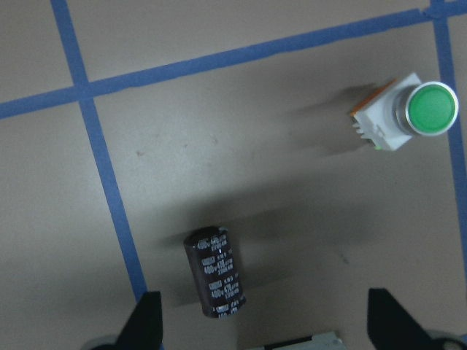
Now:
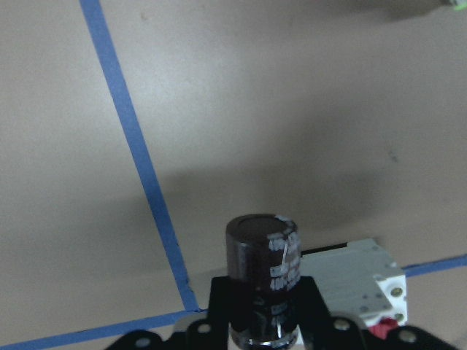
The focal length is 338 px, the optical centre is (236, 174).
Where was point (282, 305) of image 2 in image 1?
moved
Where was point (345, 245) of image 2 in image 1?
[310, 338]
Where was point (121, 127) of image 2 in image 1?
[116, 236]
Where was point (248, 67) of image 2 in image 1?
[220, 189]
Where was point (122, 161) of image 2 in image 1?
[115, 265]
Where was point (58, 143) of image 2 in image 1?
[63, 250]
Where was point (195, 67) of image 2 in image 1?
[179, 189]
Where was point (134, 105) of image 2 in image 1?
[128, 219]
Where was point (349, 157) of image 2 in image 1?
[307, 260]
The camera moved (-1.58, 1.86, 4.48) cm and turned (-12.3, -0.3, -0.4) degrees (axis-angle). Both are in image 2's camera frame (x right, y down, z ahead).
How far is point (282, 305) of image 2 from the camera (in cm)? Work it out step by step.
Match in image 1: it moved, so can't triangulate
Depth by eye ≈ 13.5 cm
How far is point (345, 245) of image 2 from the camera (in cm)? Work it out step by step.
Match in image 1: (310, 338)
Lens distortion: small
Without the rotation = (310, 338) rotated by (12.3, 0.3, 0.4) degrees = (305, 256)
Parallax in x = 305 − 345 = -40 px
Pixels from centre = 305 − 236 = 69 px
Depth = (focal length × move right − pixels from centre × move ahead) ÷ parallax = (338 × (-1.58) − 69 × 4.48) ÷ (-40) = (-534.04 − 309.12) ÷ (-40) = -843.16 ÷ (-40) = 21.1 cm
